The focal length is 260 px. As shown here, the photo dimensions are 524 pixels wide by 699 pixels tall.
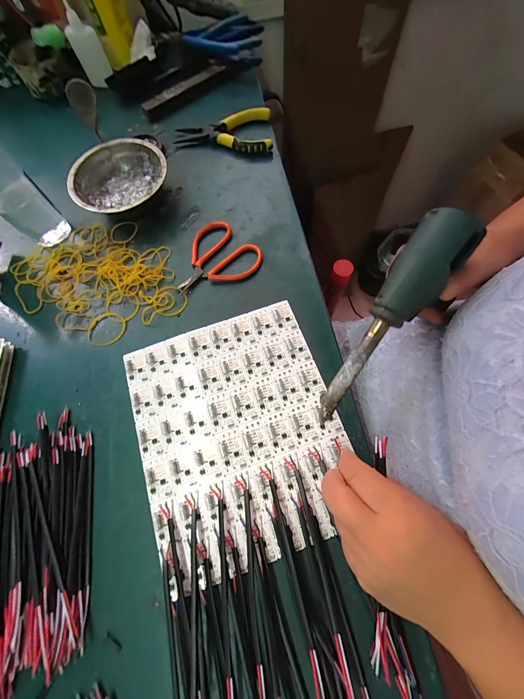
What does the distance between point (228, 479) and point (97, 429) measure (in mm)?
147

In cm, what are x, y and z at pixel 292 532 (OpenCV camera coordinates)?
(2.8, 16.7, 23.7)

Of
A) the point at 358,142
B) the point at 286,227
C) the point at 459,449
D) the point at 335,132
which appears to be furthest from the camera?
the point at 335,132

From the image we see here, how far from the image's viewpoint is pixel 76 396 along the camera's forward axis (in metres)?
0.29

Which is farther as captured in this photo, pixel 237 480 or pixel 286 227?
pixel 286 227

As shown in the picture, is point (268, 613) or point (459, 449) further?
point (268, 613)

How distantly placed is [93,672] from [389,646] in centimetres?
23.9

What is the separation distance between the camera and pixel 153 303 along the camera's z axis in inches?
12.48

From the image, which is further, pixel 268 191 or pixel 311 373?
pixel 268 191

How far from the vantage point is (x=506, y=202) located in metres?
0.65

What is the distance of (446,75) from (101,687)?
1.05 meters

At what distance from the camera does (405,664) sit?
19.7 centimetres

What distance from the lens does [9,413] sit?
28.5 centimetres

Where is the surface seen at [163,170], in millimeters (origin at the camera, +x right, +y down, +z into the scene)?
(-128, -231, 335)

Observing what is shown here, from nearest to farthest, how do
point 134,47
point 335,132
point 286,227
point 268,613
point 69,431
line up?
point 268,613
point 69,431
point 286,227
point 134,47
point 335,132

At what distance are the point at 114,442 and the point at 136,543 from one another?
9.5 centimetres

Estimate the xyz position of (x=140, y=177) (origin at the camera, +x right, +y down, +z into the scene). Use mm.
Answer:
(-173, -244, 367)

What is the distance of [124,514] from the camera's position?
0.25 metres

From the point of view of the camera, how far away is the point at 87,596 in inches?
8.89

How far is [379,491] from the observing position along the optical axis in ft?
0.60

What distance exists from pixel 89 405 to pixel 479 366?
13.98 inches

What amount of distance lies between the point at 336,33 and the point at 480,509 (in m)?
0.68

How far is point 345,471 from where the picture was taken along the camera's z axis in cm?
20.4
